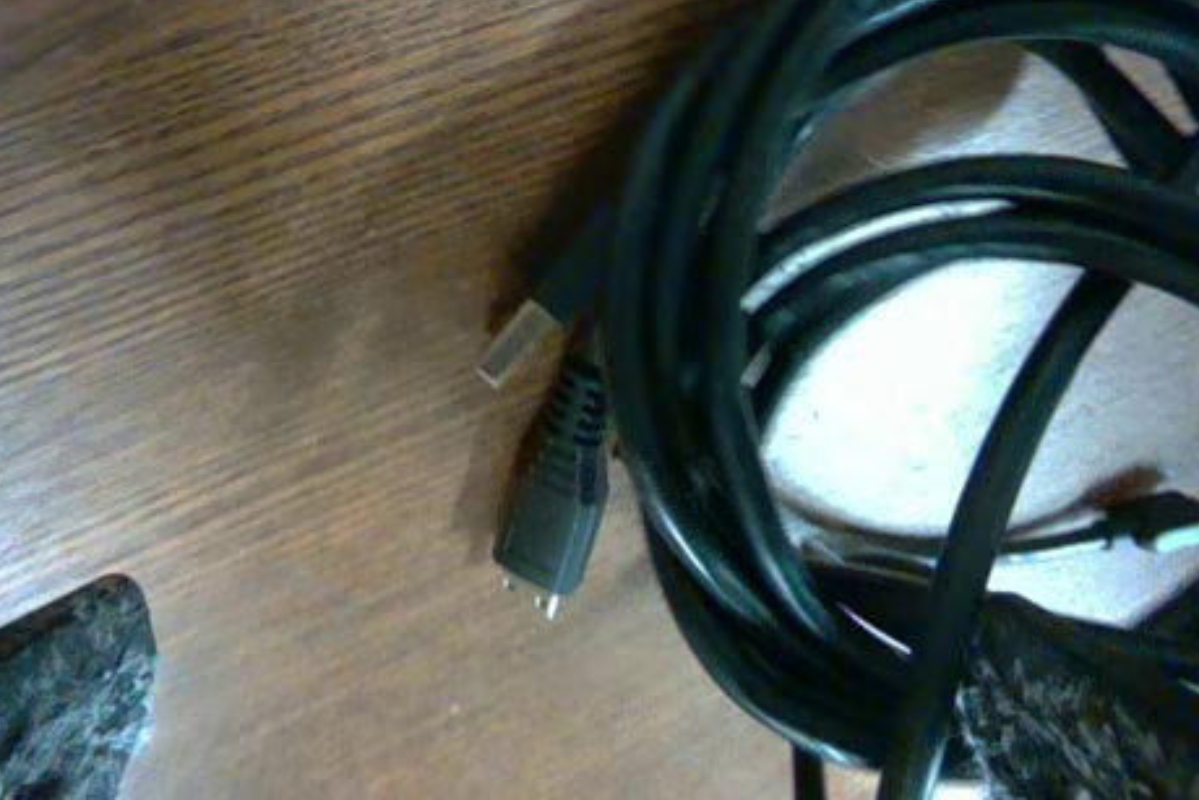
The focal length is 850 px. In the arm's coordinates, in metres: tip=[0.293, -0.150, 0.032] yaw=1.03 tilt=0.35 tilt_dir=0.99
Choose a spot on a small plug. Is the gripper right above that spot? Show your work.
Small plug: at (553, 517)
Going straight down, the gripper lands at: (469, 419)
Gap right in the picture ≈ 0.010 m
Gap up in the picture ≈ -0.013 m
Picture right, in the arm's axes = (cos(yaw), sin(yaw)) = (cos(1.03), sin(1.03)) = (0.515, 0.857)
Picture up, in the arm's axes = (-sin(yaw), cos(yaw)) = (-0.857, 0.515)
Move = gap right · picture right + gap up · picture up = 0.010 · (0.515, 0.857) + (-0.013) · (-0.857, 0.515) = (0.016, 0.002) m
Target = tip + move = (0.293, -0.150) + (0.016, 0.002) = (0.309, -0.148) m
Length of the move = √(0.016² + 0.002²) = 0.016 m
Lined up (within 0.02 m)? 0.016 < 0.02, so yes
